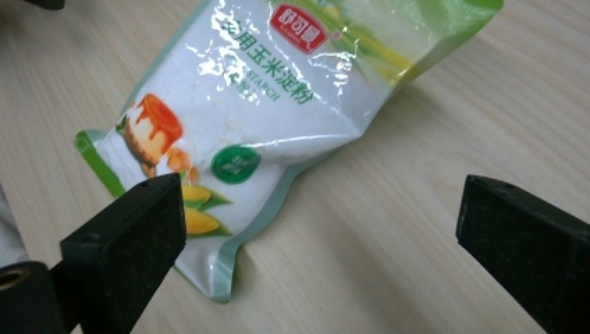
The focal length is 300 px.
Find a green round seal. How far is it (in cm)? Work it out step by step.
Pixel: (237, 163)
Edge pixels: (220, 179), (251, 147)
Size in the image = sqrt((251 - 220)^2 + (179 - 147)^2) = 45 px
Real size ≈ 2.3 cm
Depth = focal length * real size / size in the image = 300 * 2.3 / 45 = 15.3 cm
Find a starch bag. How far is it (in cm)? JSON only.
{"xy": [265, 118], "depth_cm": 15.9}
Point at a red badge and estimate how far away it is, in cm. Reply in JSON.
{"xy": [299, 28], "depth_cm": 16.5}
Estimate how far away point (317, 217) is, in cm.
18.0
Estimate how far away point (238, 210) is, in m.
0.160
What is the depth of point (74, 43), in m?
0.267
